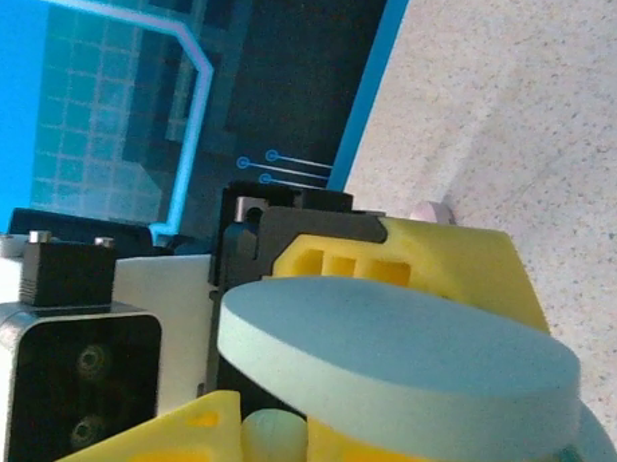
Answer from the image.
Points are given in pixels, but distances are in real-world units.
**Work out how far the spot at (42, 11) is from the spot at (529, 161).**
55.1 cm

**Which lies at the greater depth: the spot at (529, 161) or the spot at (55, 209)?**
The spot at (55, 209)

**Please compare the spot at (309, 368) and the spot at (42, 11) and say which is nearer to the camera.**
The spot at (309, 368)

